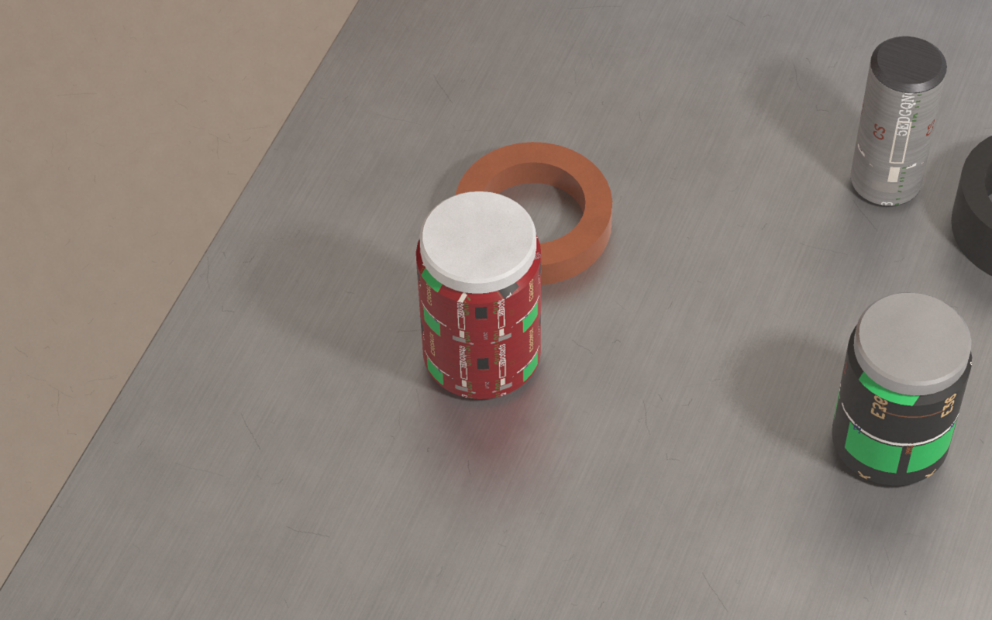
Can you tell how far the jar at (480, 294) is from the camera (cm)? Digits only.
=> 147
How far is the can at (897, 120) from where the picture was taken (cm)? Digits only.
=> 158
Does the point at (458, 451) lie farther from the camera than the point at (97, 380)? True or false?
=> false
